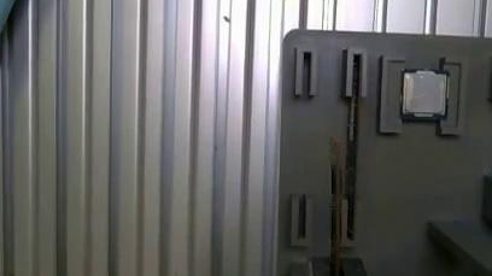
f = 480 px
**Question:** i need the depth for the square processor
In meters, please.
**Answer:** 0.351 m

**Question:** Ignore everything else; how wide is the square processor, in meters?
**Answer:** 0.034 m

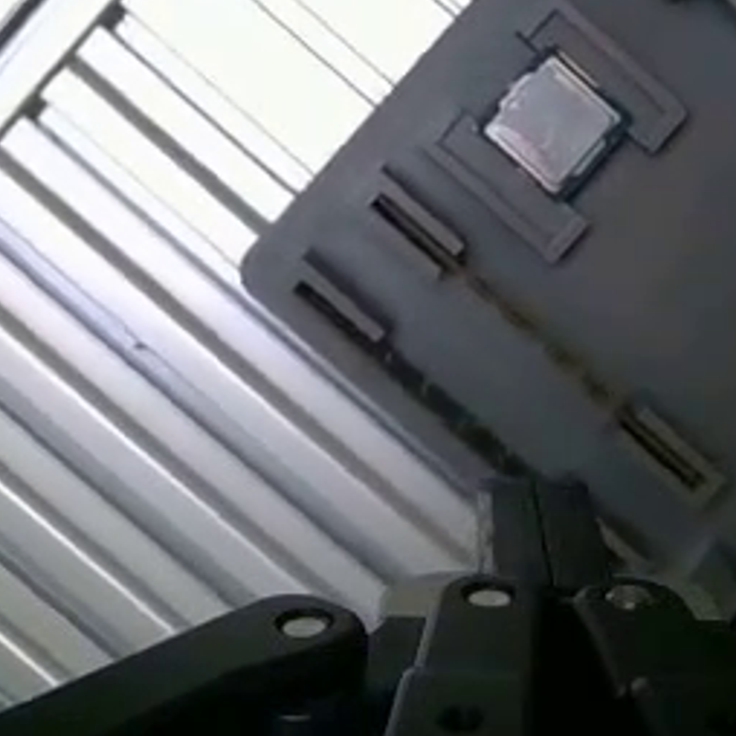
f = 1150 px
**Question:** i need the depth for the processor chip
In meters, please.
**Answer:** 0.358 m

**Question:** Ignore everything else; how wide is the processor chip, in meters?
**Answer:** 0.035 m

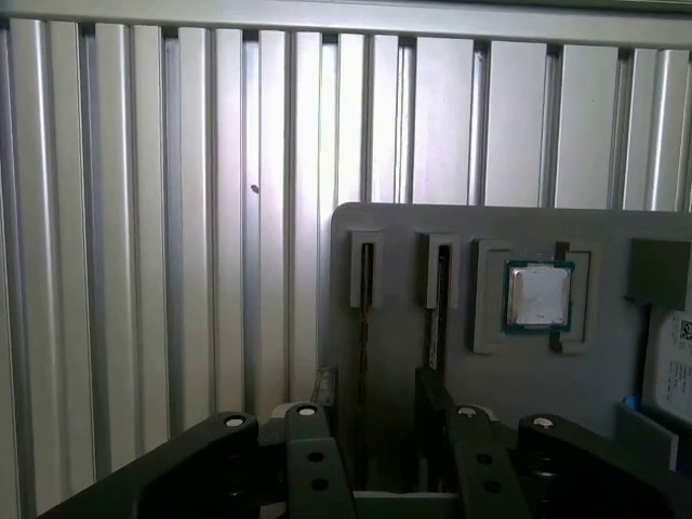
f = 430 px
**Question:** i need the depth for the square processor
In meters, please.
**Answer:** 0.215 m

